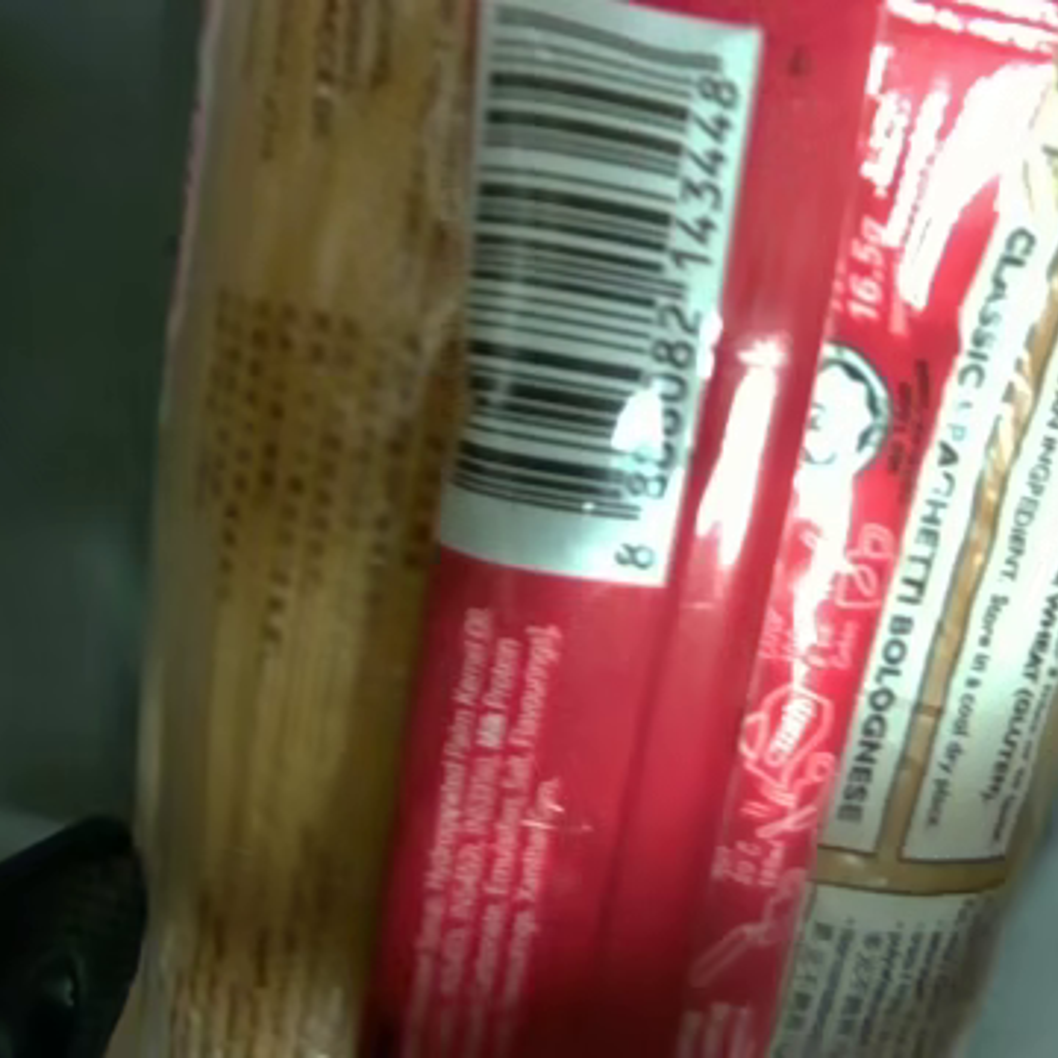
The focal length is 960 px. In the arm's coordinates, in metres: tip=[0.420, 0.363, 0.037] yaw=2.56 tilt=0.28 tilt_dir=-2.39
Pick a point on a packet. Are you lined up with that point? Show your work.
Packet: at (553, 648)
Where the gripper would land: (622, 869)
Offset right in the picture ≈ -0.006 m
Offset up in the picture ≈ 0.032 m
Picture right, in the arm's axes = (cos(yaw), sin(yaw)) = (cos(2.56), sin(2.56)) = (-0.836, 0.549)
Picture up, in the arm's axes = (-sin(yaw), cos(yaw)) = (-0.549, -0.836)
Move = offset right · picture right + offset up · picture up = -0.006 · (-0.836, 0.549) + 0.032 · (-0.549, -0.836) = (-0.013, -0.030) m
New position = tip + move = (0.420, 0.363) + (-0.013, -0.030) = (0.407, 0.333) m
Length of the move = √((-0.013)² + (-0.030)²) = 0.033 m
Lined up (within 0.02 m)? 0.033 ≥ 0.02, so no
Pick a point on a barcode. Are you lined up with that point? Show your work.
Barcode: at (612, 77)
Where the gripper would land: (622, 869)
Offset right in the picture ≈ -0.003 m
Offset up in the picture ≈ 0.066 m
Picture right, in the arm's axes = (cos(yaw), sin(yaw)) = (cos(2.56), sin(2.56)) = (-0.836, 0.549)
Picture up, in the arm's axes = (-sin(yaw), cos(yaw)) = (-0.549, -0.836)
Move = offset right · picture right + offset up · picture up = -0.003 · (-0.836, 0.549) + 0.066 · (-0.549, -0.836) = (-0.034, -0.057) m
New position = tip + move = (0.420, 0.363) + (-0.034, -0.057) = (0.386, 0.306) m
Length of the move = √((-0.034)² + (-0.057)²) = 0.066 m
Lined up (within 0.02 m)? 0.066 ≥ 0.02, so no
